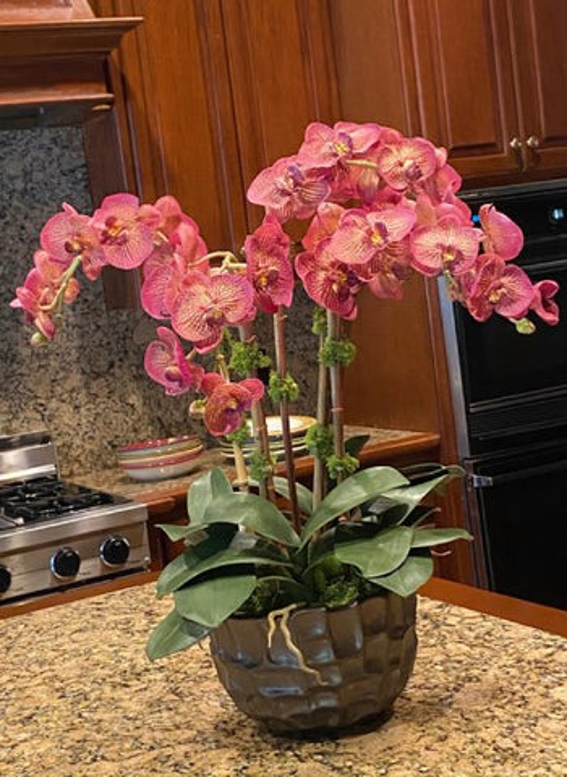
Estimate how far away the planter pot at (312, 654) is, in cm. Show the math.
Endpoints: (219, 680), (417, 650)
Real size ≈ 18.6 cm
Size in pixels = sqrt((417 - 219)^2 + (680 - 650)^2) = 200 px
Focal length ≈ 1190 px
Distance = focal length * real size / size in pixels = 1190 * 18.6 / 200 = 110.7 cm
